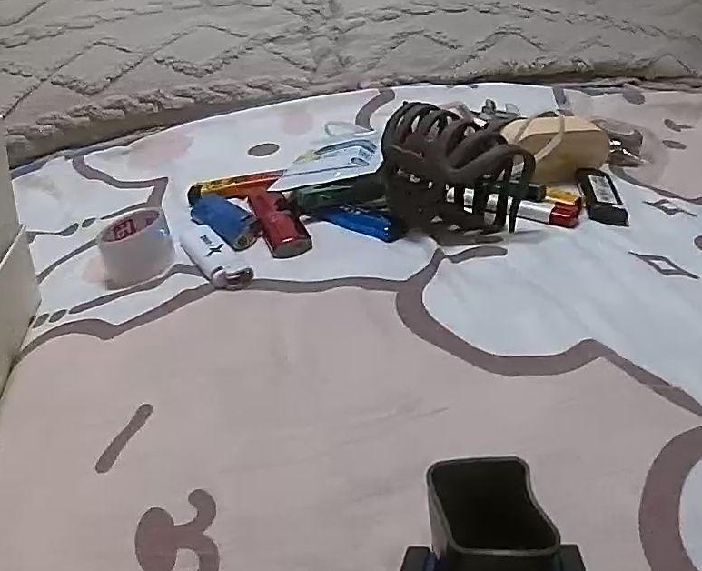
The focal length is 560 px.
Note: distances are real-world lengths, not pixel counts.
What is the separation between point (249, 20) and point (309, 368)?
598 mm

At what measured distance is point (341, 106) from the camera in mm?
473

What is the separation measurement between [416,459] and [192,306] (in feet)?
0.481

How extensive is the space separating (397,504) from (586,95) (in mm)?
481

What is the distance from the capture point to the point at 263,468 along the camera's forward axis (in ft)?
0.561

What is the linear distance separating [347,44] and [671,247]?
0.558 meters

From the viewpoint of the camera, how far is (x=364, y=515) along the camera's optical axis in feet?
0.494

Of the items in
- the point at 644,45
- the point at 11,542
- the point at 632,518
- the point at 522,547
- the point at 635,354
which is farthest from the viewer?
the point at 644,45

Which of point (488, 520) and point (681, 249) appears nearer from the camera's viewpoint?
point (488, 520)

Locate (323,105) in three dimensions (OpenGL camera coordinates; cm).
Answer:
(-3.0, 15.8, -47.5)

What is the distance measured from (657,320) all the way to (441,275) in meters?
0.099

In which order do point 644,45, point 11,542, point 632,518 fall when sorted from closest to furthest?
point 632,518 → point 11,542 → point 644,45

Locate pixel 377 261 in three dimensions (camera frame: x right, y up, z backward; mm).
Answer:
(13, 12, -279)

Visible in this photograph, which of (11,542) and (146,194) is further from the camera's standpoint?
(146,194)

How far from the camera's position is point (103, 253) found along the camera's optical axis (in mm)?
298

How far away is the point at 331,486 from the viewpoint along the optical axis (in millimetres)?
161

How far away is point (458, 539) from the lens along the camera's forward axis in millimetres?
106

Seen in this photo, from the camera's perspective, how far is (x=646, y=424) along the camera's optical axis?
162 millimetres

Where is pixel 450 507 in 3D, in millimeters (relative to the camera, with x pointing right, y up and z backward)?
(20, -47, -110)

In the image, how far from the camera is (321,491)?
16.0 cm

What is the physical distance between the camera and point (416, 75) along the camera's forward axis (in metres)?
0.690

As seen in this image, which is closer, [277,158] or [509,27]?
[277,158]

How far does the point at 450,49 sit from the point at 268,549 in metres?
0.689
